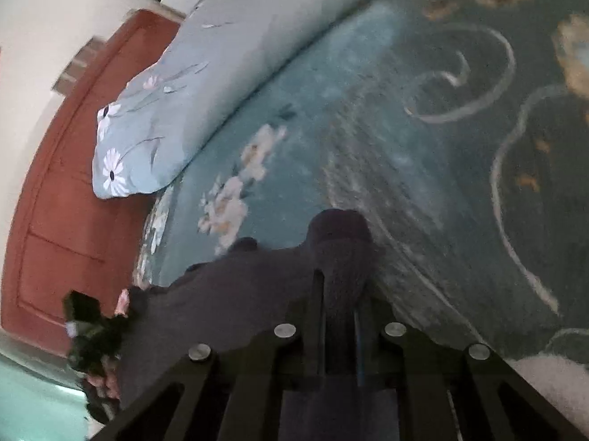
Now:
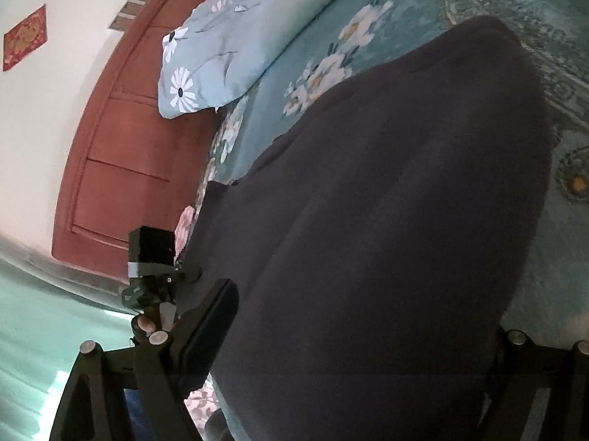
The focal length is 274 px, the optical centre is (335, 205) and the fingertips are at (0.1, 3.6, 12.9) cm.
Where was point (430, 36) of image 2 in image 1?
[306, 195]
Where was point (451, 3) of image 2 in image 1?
[330, 152]
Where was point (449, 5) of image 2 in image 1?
[329, 153]
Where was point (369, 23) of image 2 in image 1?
[264, 152]
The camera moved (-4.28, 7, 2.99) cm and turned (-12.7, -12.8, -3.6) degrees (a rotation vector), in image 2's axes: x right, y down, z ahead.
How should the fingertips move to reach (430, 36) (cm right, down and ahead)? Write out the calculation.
Same point in image 1: (306, 195)
Lens distortion: too large to triangulate
Estimated depth ≈ 15.9 cm
Right of the camera ≈ 6.8 cm
Down from the camera ≈ -12.1 cm
From the fingertips = (right, down, depth) - fingertips = (6.8, -12.1, 15.9) - (0.1, 3.6, 12.9) = (6.7, -15.7, 3.0) cm
Would closing now pinch that exact spot? no
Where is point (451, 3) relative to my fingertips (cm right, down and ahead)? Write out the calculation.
Same point in image 1: (330, 152)
Lens distortion: too large to triangulate
Estimated depth ≈ 14.6 cm
Right of the camera ≈ 8.5 cm
Down from the camera ≈ -14.8 cm
From the fingertips = (right, down, depth) - fingertips = (8.5, -14.8, 14.6) - (0.1, 3.6, 12.9) = (8.4, -18.4, 1.7) cm
Would closing now pinch that exact spot? no
